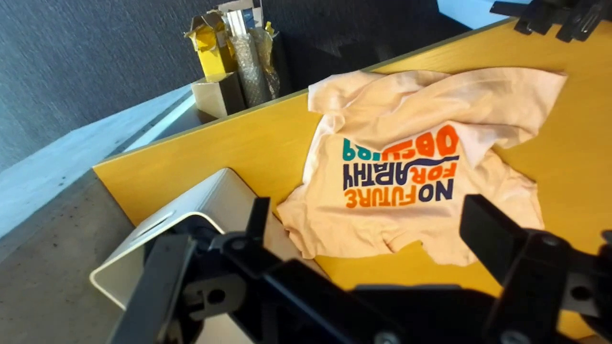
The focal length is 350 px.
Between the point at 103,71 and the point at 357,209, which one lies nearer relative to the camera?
the point at 357,209

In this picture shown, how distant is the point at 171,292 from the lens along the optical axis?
0.300 ft

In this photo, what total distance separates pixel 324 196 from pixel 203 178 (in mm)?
240

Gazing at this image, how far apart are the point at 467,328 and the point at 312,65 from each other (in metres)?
1.383

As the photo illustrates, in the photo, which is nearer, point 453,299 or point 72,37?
point 453,299

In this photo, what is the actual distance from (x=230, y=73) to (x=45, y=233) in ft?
2.044

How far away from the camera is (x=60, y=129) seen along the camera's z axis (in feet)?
5.137

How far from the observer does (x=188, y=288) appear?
101 mm

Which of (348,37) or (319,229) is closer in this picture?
(319,229)

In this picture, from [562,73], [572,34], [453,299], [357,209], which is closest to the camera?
[453,299]

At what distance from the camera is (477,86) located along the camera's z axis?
54.1cm

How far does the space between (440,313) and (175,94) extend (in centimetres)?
137.3

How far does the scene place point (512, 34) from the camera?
1.649 feet

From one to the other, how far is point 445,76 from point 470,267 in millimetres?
413

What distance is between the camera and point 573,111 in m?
0.544

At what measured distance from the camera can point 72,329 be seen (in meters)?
0.597

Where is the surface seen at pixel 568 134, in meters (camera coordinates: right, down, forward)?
(0.420, -0.062, 0.562)

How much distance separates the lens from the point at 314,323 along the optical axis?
0.257 ft

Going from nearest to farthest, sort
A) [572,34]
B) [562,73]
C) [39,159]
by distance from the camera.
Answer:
1. [572,34]
2. [562,73]
3. [39,159]

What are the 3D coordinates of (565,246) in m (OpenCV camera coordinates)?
(0.084, 0.024, 0.114)

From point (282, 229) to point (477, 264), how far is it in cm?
40.7

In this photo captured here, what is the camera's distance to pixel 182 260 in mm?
104

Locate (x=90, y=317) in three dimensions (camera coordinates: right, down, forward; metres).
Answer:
(-0.388, 0.260, 0.631)
